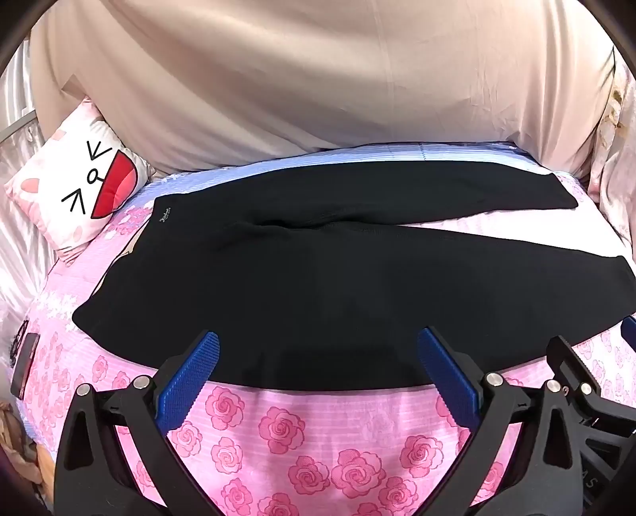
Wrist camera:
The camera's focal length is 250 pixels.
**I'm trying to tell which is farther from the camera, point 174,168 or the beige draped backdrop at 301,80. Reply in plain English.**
Between point 174,168 and the beige draped backdrop at 301,80, the greater distance from the camera belongs to point 174,168.

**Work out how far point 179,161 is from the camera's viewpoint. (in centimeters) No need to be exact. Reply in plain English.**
The distance between the lens and point 179,161 is 50 cm.

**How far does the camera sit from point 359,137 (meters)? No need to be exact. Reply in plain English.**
The range from the camera to point 359,137 is 0.44 m.

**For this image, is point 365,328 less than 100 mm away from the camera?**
no

